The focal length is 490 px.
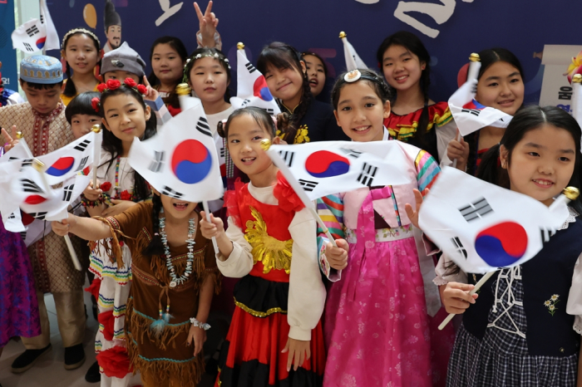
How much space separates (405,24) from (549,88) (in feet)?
2.64

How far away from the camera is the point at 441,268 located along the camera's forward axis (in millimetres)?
1708

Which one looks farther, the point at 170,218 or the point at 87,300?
the point at 87,300

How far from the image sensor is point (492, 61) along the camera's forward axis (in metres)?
2.19

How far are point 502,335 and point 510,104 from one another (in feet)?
3.54

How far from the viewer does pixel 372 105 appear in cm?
189

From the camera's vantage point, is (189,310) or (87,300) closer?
(189,310)

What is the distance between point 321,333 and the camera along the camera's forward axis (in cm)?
201

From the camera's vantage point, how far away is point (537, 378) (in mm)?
1520

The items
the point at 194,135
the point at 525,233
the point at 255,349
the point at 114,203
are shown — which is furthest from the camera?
the point at 114,203

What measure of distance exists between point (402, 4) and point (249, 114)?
1.26m

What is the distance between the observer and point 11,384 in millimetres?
2740

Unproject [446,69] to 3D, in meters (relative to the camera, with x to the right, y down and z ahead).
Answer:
(0.82, -0.66, 2.60)

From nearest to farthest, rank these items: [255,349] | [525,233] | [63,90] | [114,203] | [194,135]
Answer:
1. [525,233]
2. [194,135]
3. [255,349]
4. [114,203]
5. [63,90]

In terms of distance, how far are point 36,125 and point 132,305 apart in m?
1.36

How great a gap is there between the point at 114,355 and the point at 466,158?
1.90 m

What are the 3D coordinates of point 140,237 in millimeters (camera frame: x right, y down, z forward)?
(-671, 198, 2188)

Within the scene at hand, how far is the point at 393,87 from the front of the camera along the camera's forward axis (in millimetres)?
2547

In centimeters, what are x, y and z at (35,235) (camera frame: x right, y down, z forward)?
(-146, 24, 280)

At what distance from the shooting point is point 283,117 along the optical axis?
2338mm

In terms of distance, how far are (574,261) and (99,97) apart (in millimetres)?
2297

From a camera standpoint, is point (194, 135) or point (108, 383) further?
point (108, 383)

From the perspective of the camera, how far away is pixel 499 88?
2.18 meters
